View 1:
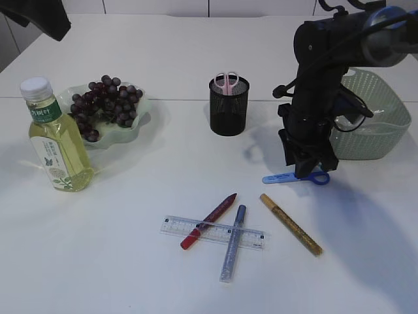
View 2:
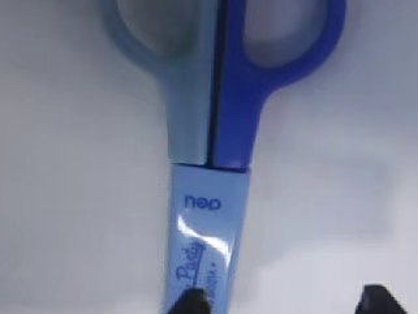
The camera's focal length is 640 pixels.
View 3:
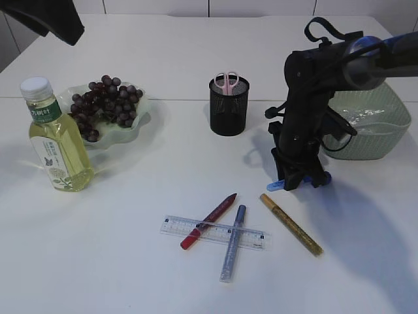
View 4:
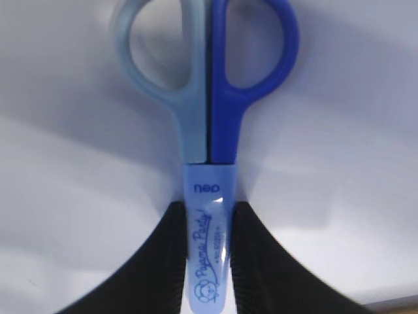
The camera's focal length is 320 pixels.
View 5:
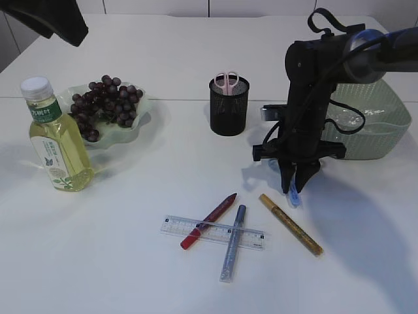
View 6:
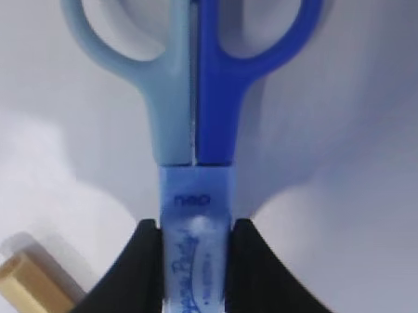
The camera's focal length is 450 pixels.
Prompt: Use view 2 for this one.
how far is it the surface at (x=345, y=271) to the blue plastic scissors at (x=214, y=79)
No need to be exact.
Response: About 6 cm apart.

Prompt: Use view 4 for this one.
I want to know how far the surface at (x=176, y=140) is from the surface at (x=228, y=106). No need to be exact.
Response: ~2 cm

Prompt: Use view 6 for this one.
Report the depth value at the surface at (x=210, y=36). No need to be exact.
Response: The depth is 9 cm.

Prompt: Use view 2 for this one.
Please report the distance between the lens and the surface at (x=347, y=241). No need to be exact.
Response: Depth: 16 cm.

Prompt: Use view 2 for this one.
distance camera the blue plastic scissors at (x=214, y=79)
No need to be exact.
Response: Its depth is about 15 cm.

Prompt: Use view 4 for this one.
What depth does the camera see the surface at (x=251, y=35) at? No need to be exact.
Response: Somewhere near 10 cm.

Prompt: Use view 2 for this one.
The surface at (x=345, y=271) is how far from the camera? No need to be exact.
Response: I'd say 16 cm.

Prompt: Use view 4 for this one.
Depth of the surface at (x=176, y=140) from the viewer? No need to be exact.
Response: Approximately 11 cm.

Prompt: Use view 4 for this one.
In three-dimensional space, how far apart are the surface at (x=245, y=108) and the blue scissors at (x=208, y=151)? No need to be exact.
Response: It's about 2 cm.

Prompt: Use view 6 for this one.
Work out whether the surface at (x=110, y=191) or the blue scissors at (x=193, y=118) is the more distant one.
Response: That's the surface at (x=110, y=191).

